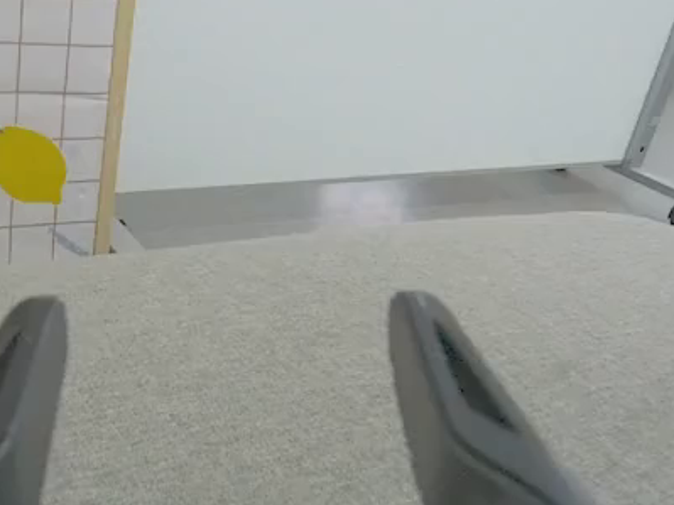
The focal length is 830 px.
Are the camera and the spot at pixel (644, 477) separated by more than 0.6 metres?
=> No
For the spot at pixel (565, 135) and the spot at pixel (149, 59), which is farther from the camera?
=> The spot at pixel (565, 135)
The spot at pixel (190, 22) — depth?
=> About 1.062 metres
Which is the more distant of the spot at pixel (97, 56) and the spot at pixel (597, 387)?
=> The spot at pixel (97, 56)
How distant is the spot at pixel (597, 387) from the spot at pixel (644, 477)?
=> About 0.056 metres
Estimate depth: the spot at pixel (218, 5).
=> About 1.075 metres
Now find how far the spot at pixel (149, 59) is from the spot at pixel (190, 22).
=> About 0.072 metres
